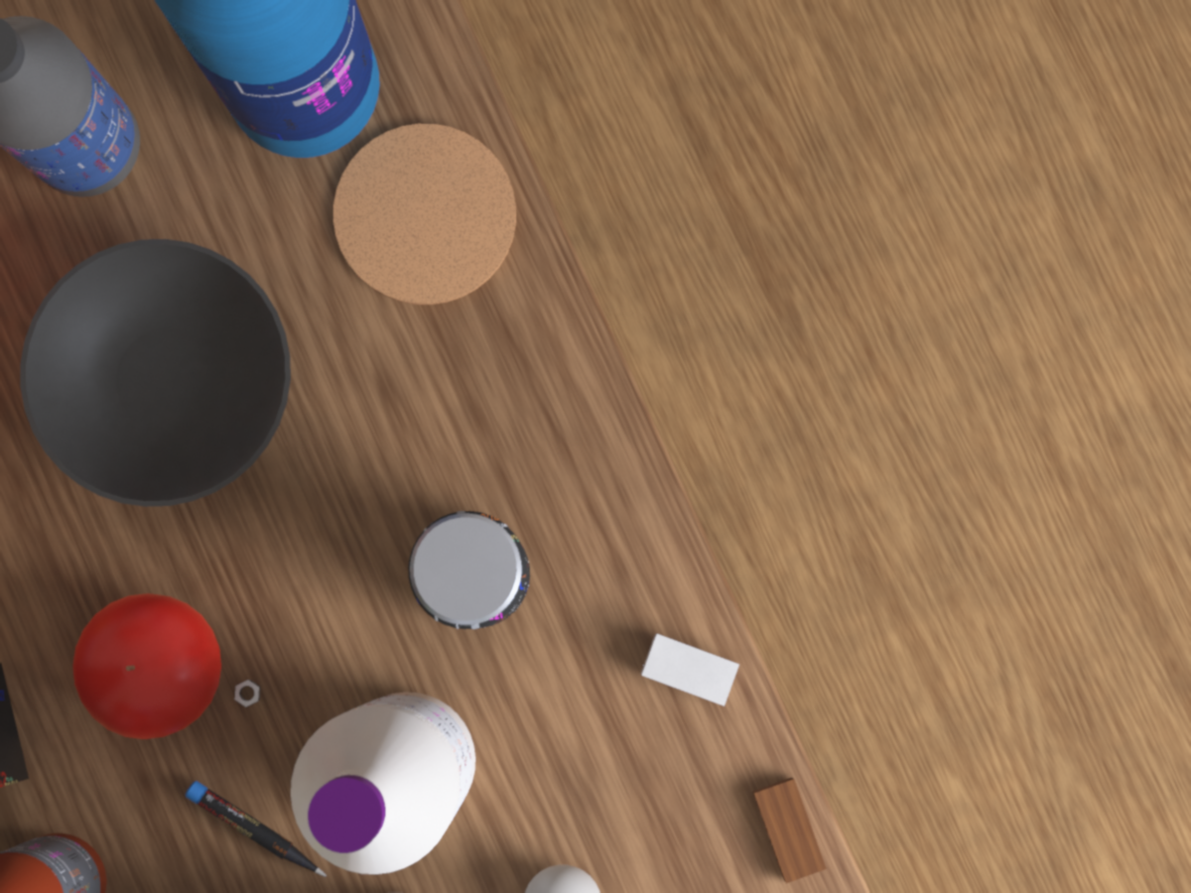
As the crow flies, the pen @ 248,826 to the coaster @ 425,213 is 35.4 cm.
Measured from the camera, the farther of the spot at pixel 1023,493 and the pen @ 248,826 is the spot at pixel 1023,493.
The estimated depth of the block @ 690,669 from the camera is 107.8 cm.
